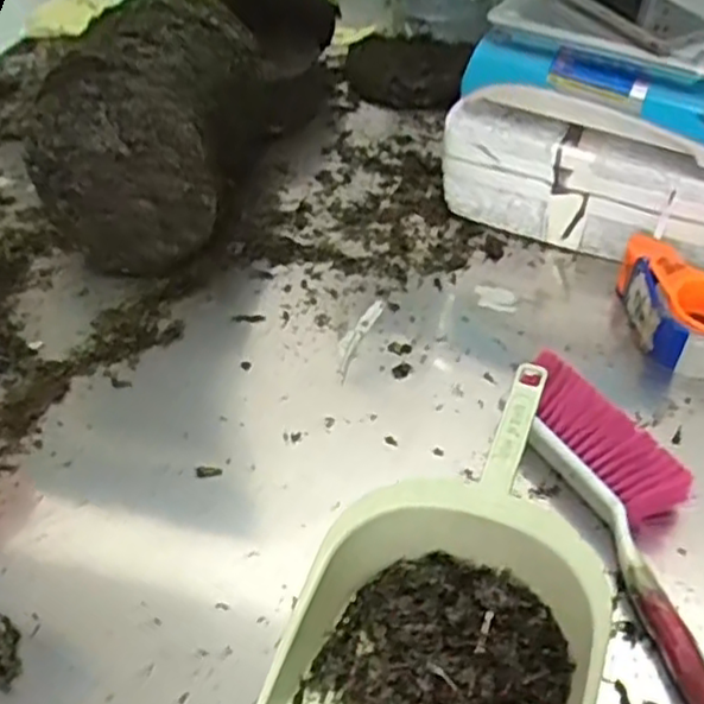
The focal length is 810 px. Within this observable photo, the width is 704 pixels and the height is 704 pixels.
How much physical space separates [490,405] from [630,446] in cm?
15.7

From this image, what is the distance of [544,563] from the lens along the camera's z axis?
569 millimetres

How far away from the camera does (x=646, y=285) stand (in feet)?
2.736

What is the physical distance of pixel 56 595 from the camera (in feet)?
2.171

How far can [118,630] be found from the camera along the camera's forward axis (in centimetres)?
63.6

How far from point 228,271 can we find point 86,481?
0.317 metres

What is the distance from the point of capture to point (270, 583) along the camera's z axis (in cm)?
64.9

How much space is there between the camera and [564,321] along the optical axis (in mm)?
1012

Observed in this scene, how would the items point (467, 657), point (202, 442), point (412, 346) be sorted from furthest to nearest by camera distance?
1. point (412, 346)
2. point (202, 442)
3. point (467, 657)

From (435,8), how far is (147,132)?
0.649 m

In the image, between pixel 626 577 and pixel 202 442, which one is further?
pixel 202 442

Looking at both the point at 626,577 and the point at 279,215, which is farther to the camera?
the point at 279,215

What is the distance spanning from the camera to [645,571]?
61.0cm

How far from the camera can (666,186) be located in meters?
0.856

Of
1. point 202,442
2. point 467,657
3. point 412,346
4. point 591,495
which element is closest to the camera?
point 467,657

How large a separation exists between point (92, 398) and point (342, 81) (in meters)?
0.691

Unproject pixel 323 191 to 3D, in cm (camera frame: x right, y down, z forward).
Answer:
(-3.4, -20.5, 107.1)

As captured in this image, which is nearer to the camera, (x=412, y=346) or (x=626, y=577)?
(x=626, y=577)

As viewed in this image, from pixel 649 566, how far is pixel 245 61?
29.02 inches

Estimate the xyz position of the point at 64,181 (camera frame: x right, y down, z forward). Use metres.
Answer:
(-0.310, -0.183, 0.930)

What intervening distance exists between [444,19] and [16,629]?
1.107 meters

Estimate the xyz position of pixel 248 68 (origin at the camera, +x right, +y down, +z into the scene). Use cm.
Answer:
(-12.1, -33.7, 101.4)

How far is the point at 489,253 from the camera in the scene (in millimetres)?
969
